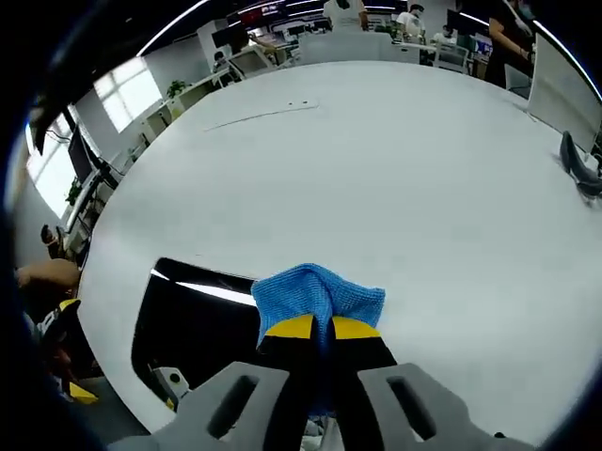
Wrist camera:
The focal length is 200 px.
1. Tell me whether the spot at (326, 72) is closer to the camera than the spot at (466, 287). Write 1 for yes and 0 for no.
0
2. Measure how far the spot at (326, 72) and the spot at (288, 79) are from each other.
0.136 m
3. What depth would a depth sensor at the camera report for the spot at (178, 173)?
0.312 m
4. Along the viewing direction, how far away is the spot at (164, 164)?
0.366 m
5. how far away is the spot at (426, 214) from the camera in this shot
0.166 m
6. From the spot at (164, 164), how far is the spot at (466, 287)?
0.579 m
7. the spot at (288, 79) vs the spot at (411, 295), which is further away
The spot at (288, 79)
8. Estimate, in the real 3D scene, the distance from the spot at (426, 214) to the spot at (178, 173).
0.407 m
